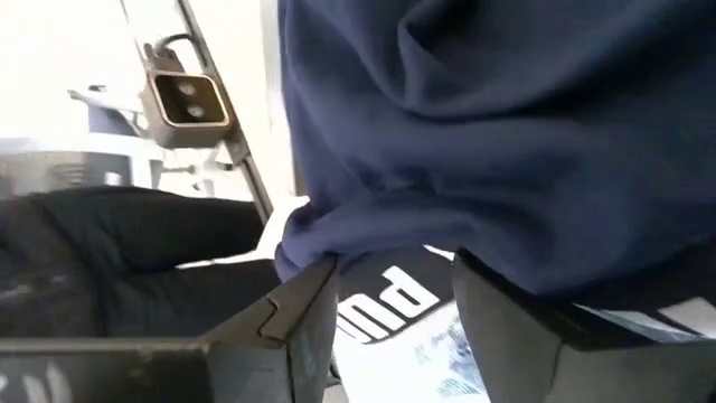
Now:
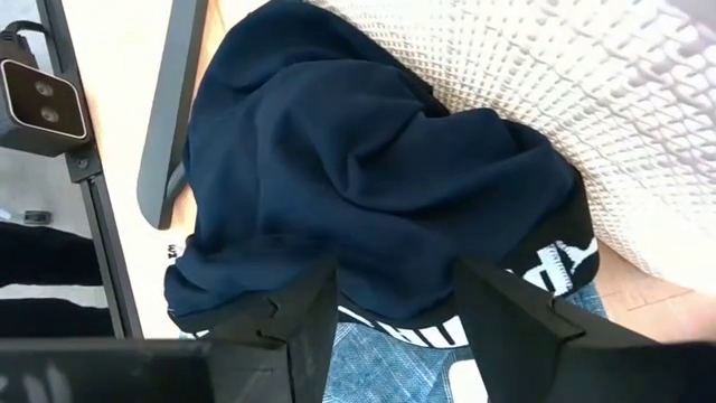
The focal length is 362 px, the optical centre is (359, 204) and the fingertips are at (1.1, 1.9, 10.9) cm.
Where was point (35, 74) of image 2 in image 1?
[178, 78]
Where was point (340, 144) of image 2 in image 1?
[384, 13]
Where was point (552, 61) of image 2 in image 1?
out of view
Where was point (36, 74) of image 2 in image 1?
[179, 78]
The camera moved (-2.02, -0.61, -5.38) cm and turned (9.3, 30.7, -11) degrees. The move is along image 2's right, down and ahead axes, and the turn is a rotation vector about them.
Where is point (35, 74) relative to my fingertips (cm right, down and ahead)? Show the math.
Same point in image 1: (178, 78)
Lens distortion: small
Corrected for the turn = (178, 78) rotated by (-9.3, -30.7, 11) degrees = (-121, 18)
Parallax in x = -121 - 35 = -156 px
Pixels from centre = -121 - 359 = -480 px
Depth = (focal length * move right - pixels from centre * move ahead) / parallax = (362 * (-2.02) - (-480) * (-5.38)) / (-156) = (-731.24 - 2582.4) / (-156) = -3313.64 / (-156) = 21.2 cm
Right of the camera ~ -19.3 cm
Down from the camera ~ -7.7 cm
Offset = (right, down, depth) - fingertips = (-19.3, -7.7, 21.2) - (1.1, 1.9, 10.9) = (-20.4, -9.6, 10.3) cm
Between the fingers? no
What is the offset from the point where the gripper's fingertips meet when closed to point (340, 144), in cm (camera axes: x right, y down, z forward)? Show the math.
Same point in image 1: (384, 13)
Lens distortion: small
Corrected for the turn = (384, 13) rotated by (-9.3, -30.7, 11) degrees = (217, 60)
Parallax in x = 217 - 340 = -123 px
Pixels from centre = 217 - 359 = -142 px
Depth = (focal length * move right - pixels from centre * move ahead) / parallax = (362 * (-2.02) - (-142) * (-5.38)) / (-123) = (-731.24 - 763.96) / (-123) = -1495.2 / (-123) = 12.2 cm
Right of the camera = (x - centre x) * depth / focal length = (340 - 359) * 12.2 / 362 = -0.6 cm
Down from the camera = (y - centre y) * depth / focal length = (144 - 204) * 12.2 / 362 = -2.0 cm
Offset = (right, down, depth) - fingertips = (-0.6, -2.0, 12.2) - (1.1, 1.9, 10.9) = (-1.7, -3.9, 1.3) cm
Between the fingers? no
